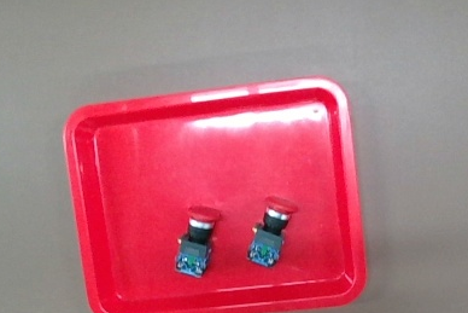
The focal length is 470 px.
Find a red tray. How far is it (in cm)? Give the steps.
Position in the image: (308, 131)
Edge pixels: (75, 221), (359, 187)
Apparent size = sqrt((359 - 75)^2 + (221 - 187)^2) = 286 px
True size ≈ 33.6 cm
Depth = focal length * true size / apparent size = 470 * 33.6 / 286 = 55.2 cm
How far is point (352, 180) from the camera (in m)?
0.534
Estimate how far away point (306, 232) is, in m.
0.569
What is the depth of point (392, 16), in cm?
54.2
